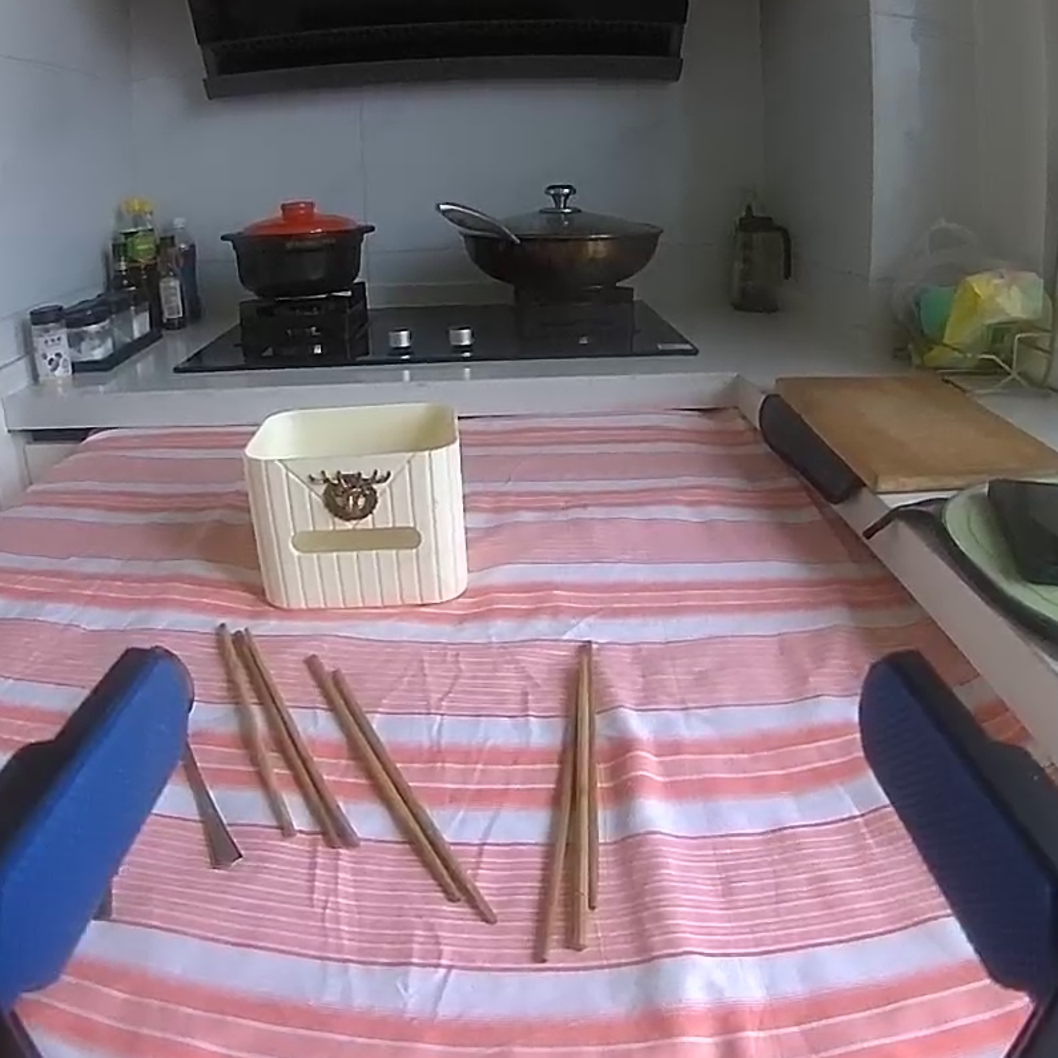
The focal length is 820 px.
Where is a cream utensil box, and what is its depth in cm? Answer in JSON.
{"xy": [359, 521], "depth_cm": 59.2}
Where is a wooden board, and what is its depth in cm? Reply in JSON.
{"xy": [906, 435], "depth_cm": 72.8}
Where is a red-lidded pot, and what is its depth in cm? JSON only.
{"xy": [301, 250], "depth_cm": 122.1}
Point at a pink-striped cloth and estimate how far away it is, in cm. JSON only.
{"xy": [773, 1025], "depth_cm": 25.6}
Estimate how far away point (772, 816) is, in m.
0.386
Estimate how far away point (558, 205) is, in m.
1.291
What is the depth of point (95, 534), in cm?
72.2
